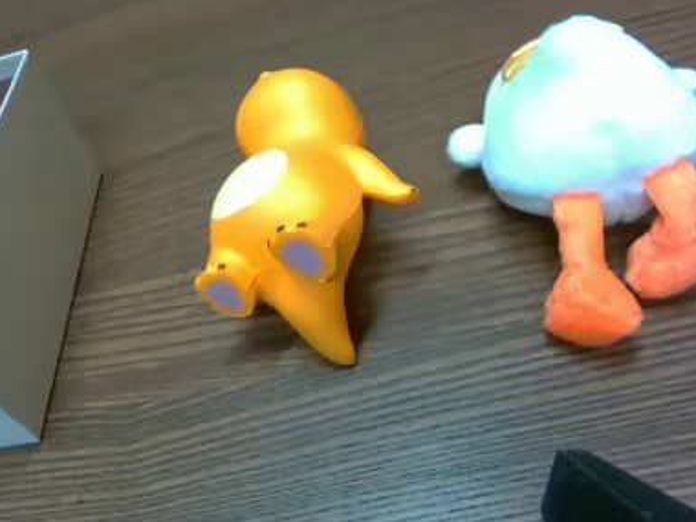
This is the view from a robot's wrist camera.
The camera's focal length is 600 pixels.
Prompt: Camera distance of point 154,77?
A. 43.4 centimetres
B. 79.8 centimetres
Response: A

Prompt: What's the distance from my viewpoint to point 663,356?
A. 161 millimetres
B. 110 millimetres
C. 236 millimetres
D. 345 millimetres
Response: C

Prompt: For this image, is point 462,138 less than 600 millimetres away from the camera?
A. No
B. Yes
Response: B

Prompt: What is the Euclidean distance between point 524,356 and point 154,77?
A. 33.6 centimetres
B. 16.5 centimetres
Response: A

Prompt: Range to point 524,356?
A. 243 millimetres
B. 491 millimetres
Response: A

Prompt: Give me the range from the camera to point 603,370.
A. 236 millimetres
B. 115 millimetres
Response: A

